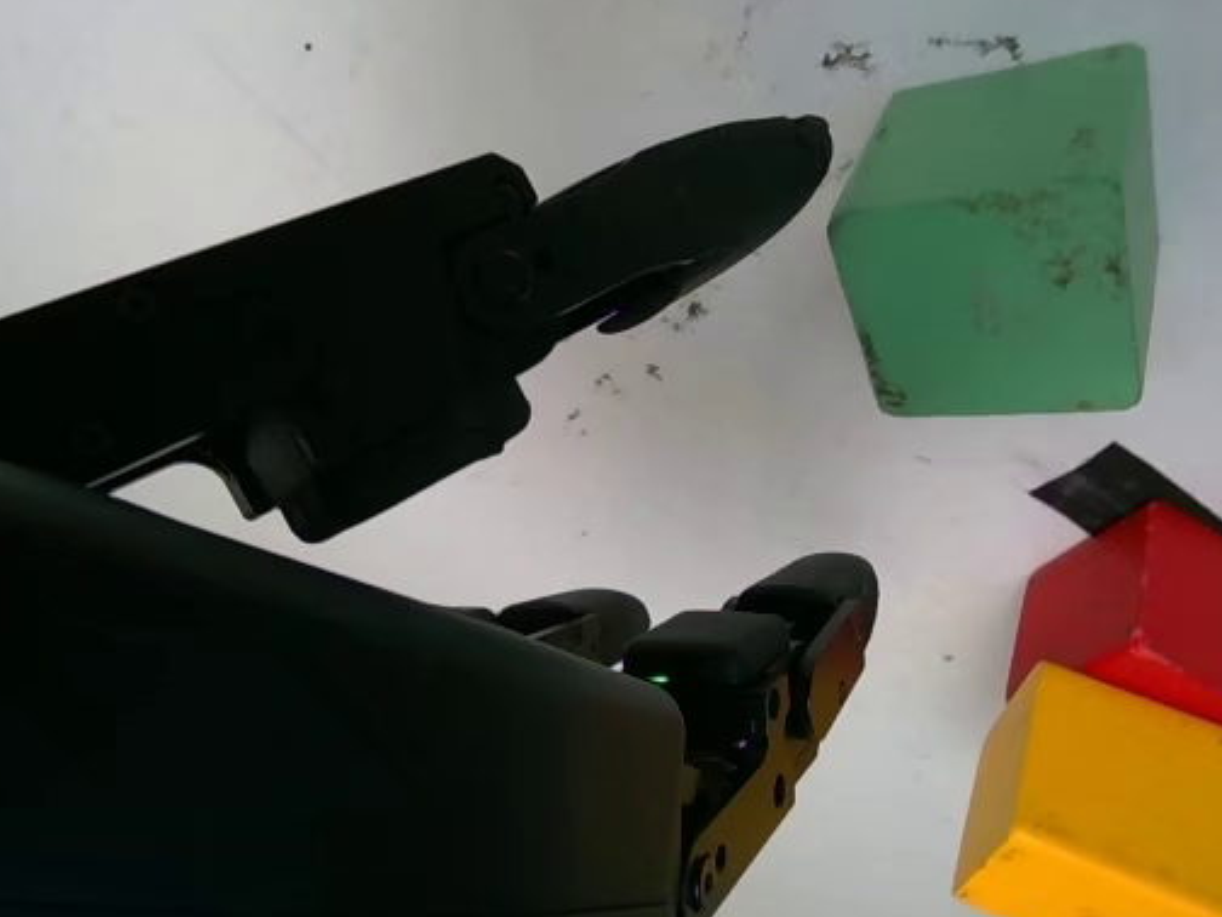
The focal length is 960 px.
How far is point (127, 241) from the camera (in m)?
0.35
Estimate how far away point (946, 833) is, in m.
0.41
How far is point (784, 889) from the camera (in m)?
0.54
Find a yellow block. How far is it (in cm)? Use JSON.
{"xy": [1118, 809], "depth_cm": 20.2}
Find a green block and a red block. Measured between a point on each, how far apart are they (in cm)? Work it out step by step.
Green block: pixel (995, 229), depth ≈ 15.5 cm
Red block: pixel (1167, 610), depth ≈ 21.9 cm
Gap in the image plane ≈ 9.9 cm
Depth gap = 21.9 − 15.5 = 6.4 cm
Total distance = √(gap in the image plane² + depth gap²) = √(9.9² + 6.4²) = 11.8 cm
